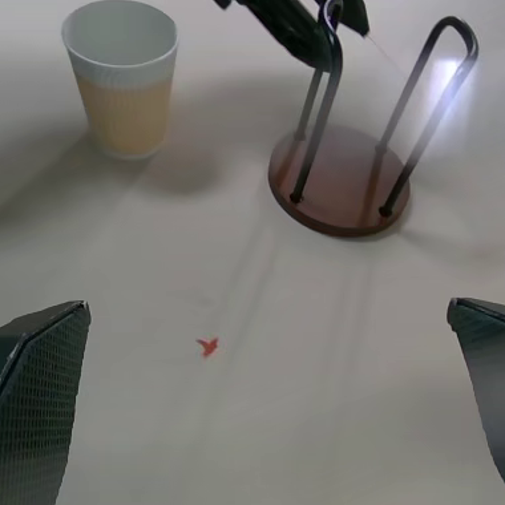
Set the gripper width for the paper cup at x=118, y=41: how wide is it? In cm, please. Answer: Approximately 6.1 centimeters
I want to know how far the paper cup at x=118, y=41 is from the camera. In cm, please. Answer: Approximately 35.1 centimeters
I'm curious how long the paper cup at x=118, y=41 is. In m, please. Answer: Approximately 0.103 meters
